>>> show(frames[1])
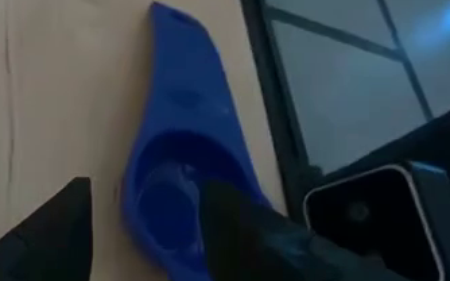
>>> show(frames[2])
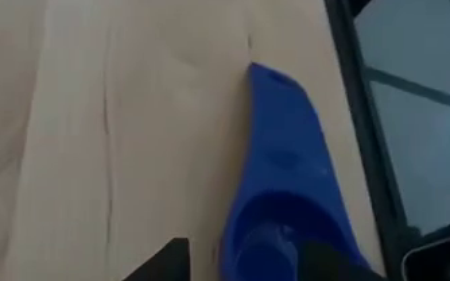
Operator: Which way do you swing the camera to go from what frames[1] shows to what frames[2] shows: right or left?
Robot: left
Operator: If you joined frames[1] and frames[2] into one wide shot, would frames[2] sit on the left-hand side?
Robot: yes
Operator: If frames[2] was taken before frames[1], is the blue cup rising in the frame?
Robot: yes
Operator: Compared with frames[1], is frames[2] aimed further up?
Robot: yes
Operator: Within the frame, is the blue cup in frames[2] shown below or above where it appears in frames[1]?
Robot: below
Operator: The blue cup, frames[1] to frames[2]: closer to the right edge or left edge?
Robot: right edge
